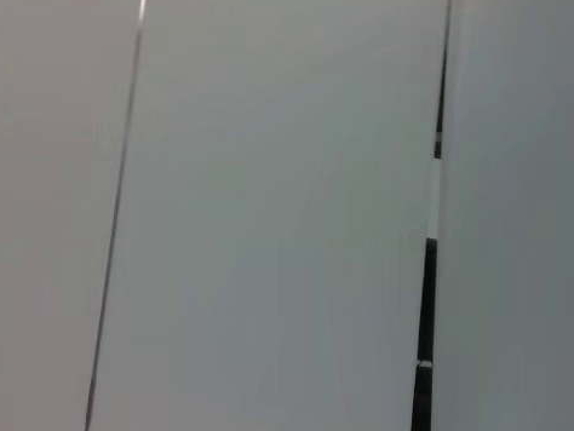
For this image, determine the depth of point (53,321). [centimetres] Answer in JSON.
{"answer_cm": 79.8}
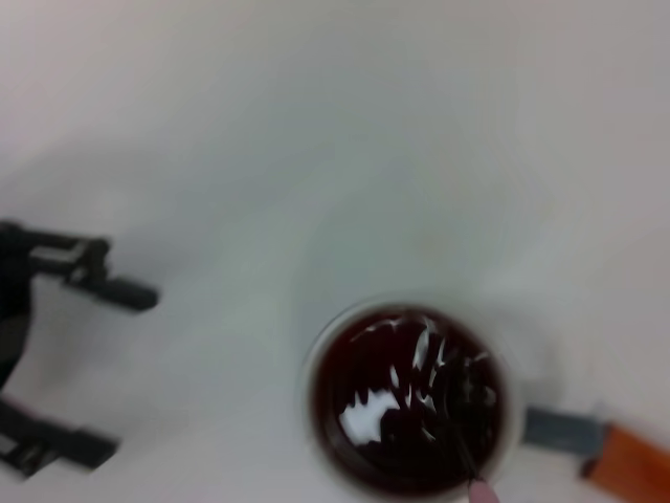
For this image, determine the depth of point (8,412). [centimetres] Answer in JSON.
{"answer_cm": 25.5}
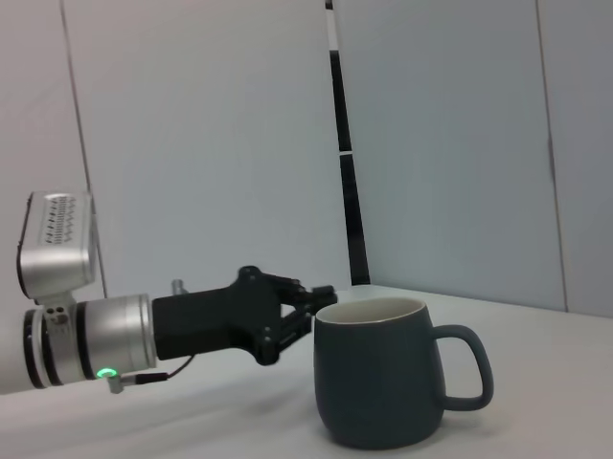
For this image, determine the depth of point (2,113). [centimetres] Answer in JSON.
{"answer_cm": 74.1}
